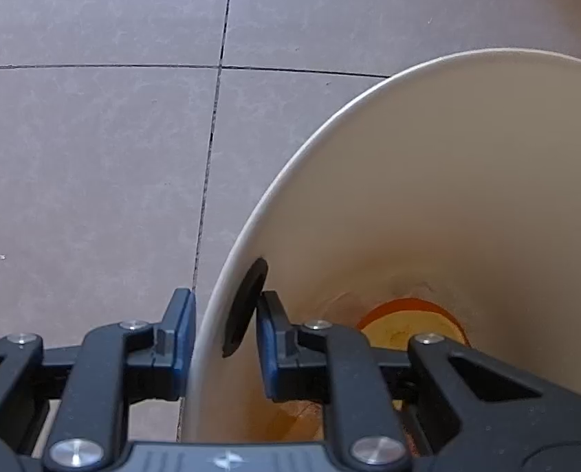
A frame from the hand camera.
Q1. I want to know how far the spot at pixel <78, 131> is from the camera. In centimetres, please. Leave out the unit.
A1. 45.0

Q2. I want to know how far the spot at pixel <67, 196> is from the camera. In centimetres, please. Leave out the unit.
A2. 43.3

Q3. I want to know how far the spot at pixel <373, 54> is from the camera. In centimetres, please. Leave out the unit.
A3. 47.6

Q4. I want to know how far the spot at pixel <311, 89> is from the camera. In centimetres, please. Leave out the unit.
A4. 46.4

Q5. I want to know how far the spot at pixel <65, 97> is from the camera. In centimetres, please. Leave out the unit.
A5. 46.1

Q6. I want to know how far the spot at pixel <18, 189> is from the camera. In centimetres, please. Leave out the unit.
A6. 43.4

